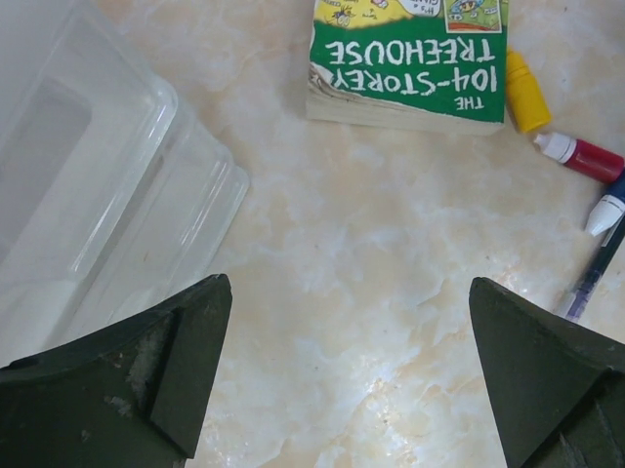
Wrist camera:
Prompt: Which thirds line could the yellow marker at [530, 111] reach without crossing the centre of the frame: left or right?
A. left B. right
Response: B

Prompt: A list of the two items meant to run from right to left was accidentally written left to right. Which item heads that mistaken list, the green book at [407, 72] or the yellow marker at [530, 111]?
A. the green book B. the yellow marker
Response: A

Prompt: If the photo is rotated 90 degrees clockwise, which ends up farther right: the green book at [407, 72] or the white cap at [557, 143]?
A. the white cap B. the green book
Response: B

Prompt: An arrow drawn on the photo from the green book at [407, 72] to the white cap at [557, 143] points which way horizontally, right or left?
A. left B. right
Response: B

